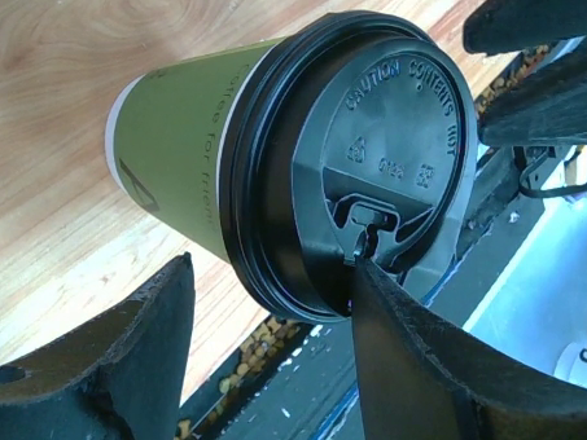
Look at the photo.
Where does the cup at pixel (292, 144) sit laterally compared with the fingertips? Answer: right: 0.005 metres
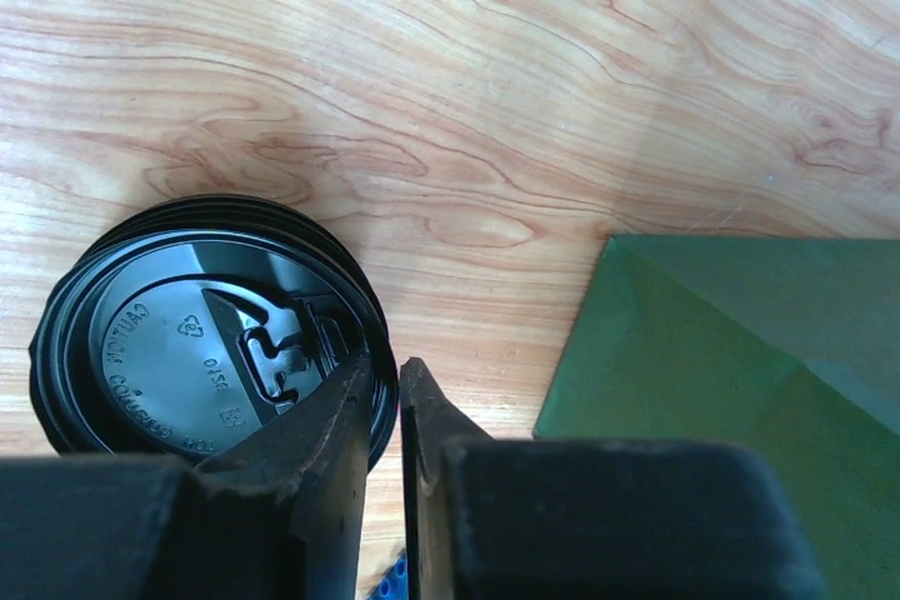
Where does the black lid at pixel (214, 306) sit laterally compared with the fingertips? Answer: left: 0.045 metres
